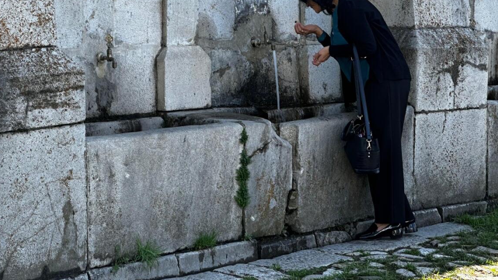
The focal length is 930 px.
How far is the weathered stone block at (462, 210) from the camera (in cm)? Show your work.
Opposite edges: (440, 214), (487, 206)
True size ~ 34.0 cm
Size in the image = sqrt((487 - 440)**2 + (214 - 206)**2) = 48 px
Distance from the camera = focal length * true size / size in the image = 930 * 34.0 / 48 = 658.8 cm
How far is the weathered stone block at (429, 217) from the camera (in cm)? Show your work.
Opposite edges: (416, 221), (440, 215)
True size ~ 17.2 cm
Size in the image = sqrt((440 - 416)**2 + (221 - 215)**2) = 25 px
Distance from the camera = focal length * true size / size in the image = 930 * 17.2 / 25 = 639.8 cm
